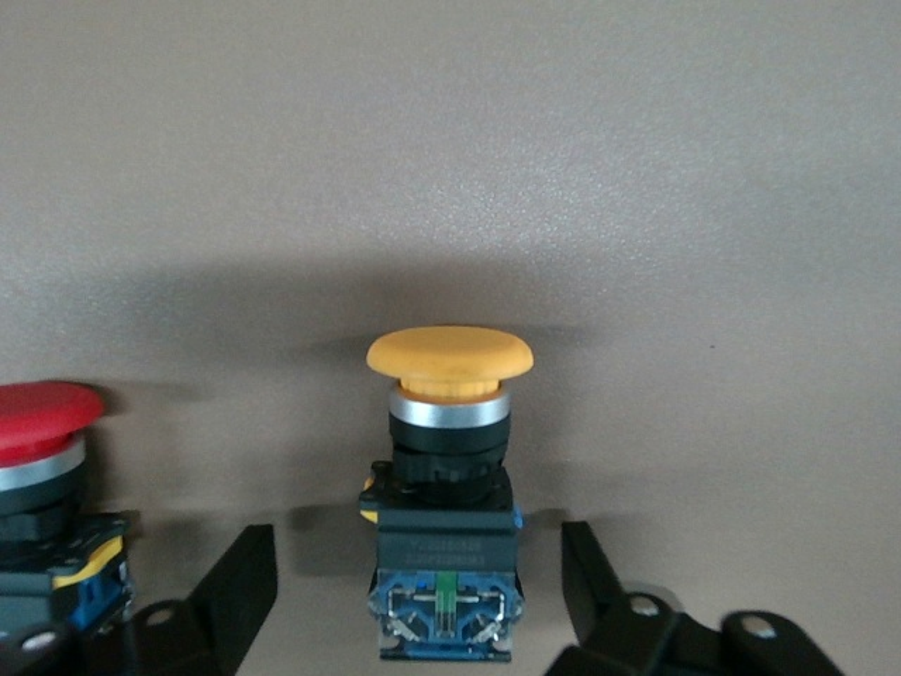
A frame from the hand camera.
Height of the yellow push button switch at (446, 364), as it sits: 2.4 cm
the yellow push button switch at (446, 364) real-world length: 4.0 cm
